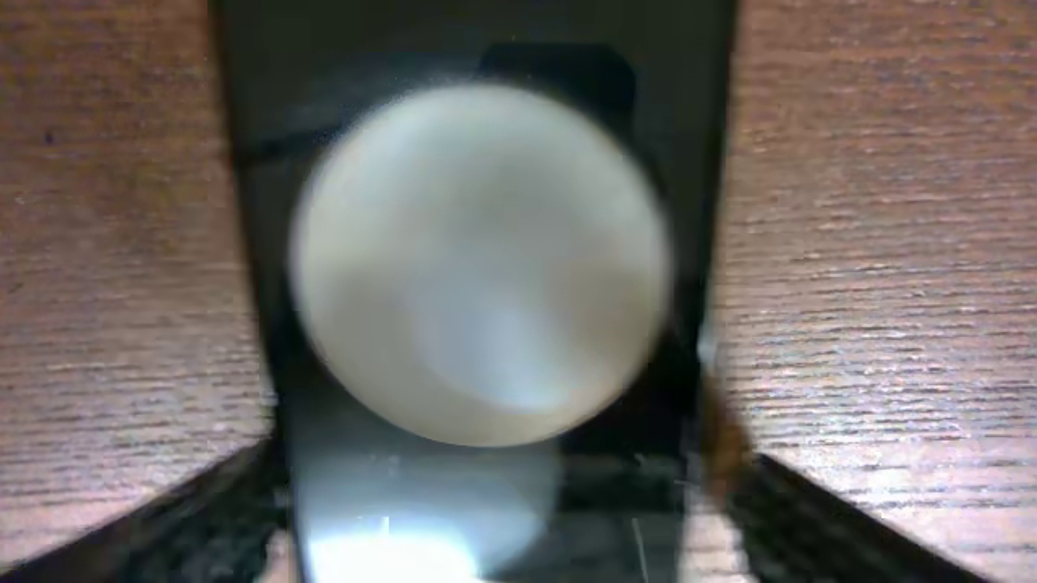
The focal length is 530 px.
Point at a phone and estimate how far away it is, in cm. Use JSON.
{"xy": [553, 509], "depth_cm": 9.9}
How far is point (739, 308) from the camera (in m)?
0.090
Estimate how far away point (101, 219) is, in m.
0.086
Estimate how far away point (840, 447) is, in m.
0.097
